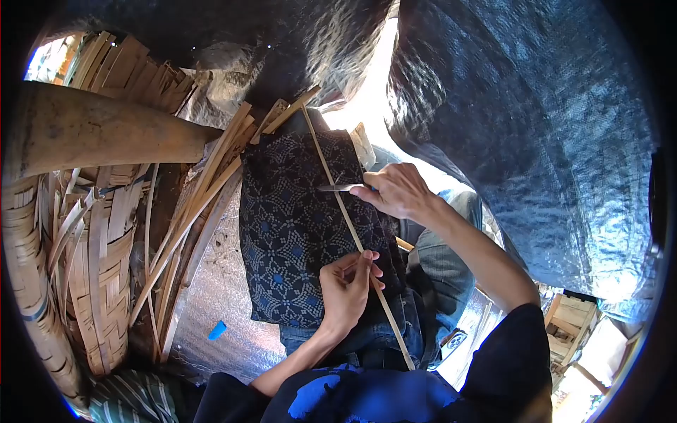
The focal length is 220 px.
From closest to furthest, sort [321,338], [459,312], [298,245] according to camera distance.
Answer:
[321,338] → [298,245] → [459,312]

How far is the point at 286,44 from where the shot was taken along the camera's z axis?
229mm

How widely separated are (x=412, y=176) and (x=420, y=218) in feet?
0.22

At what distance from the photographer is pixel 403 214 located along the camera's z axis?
33.2 centimetres

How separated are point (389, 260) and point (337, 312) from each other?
12.7cm

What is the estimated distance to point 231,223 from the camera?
1.436ft

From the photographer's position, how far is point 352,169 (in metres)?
0.36

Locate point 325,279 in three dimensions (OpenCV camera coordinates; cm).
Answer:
(-1.2, 10.3, 27.9)

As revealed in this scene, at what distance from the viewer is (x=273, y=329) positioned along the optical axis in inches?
17.62

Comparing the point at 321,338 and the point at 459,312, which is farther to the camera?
the point at 459,312

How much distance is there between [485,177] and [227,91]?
22.37 inches

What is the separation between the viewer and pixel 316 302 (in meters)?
0.30

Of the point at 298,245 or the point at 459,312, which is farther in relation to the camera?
the point at 459,312

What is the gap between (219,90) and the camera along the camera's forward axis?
0.45m

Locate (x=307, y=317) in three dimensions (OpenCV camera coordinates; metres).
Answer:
(-0.041, 0.180, 0.304)

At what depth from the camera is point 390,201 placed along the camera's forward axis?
326 mm

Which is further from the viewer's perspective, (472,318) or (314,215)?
(472,318)

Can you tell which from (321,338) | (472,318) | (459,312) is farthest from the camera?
(472,318)

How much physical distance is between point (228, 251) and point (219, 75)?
17.58 inches

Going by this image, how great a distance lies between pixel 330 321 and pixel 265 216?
176 mm

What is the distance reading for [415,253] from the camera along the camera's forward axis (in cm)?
43.0

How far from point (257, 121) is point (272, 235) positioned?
9.35 inches

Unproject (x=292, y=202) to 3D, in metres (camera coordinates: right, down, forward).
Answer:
(-0.060, 0.000, 0.311)
